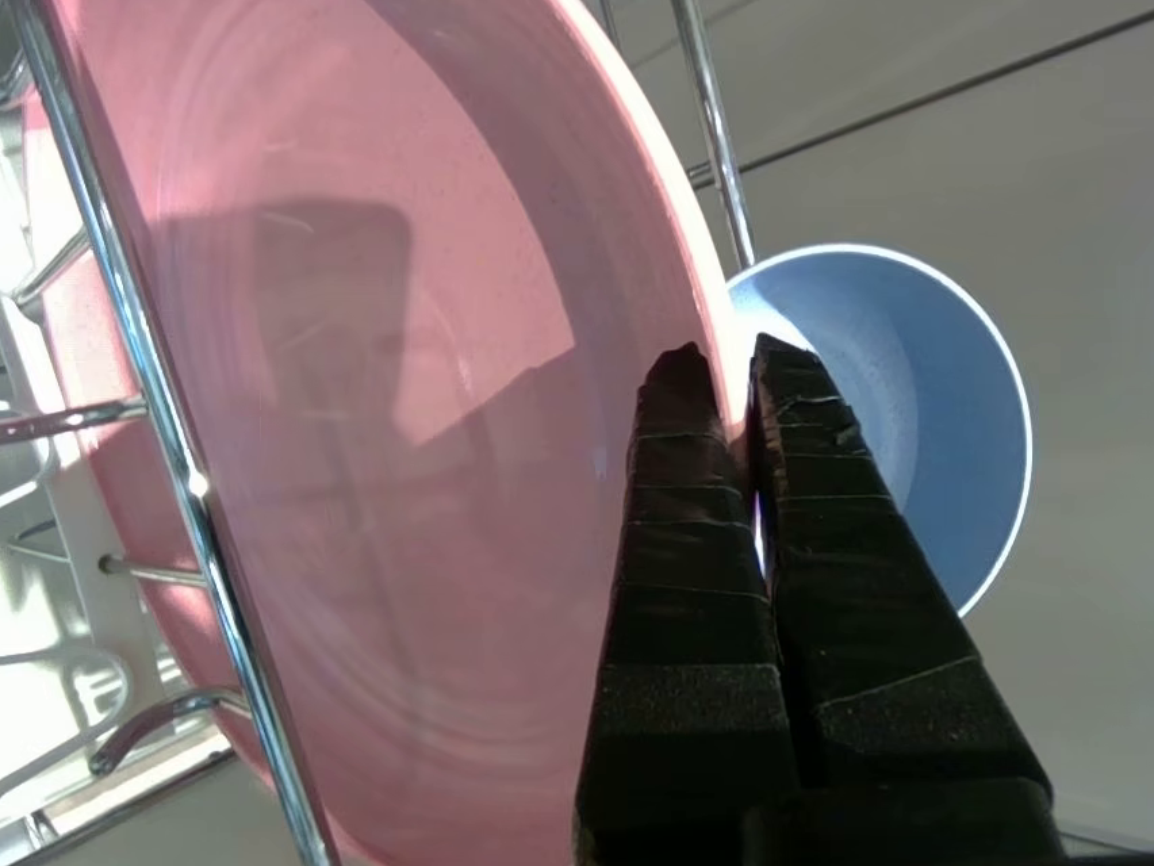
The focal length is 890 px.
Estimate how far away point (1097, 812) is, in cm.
37.6
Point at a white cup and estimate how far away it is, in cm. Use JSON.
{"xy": [842, 299], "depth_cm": 25.8}
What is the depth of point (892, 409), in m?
0.278
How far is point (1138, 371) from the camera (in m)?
0.314
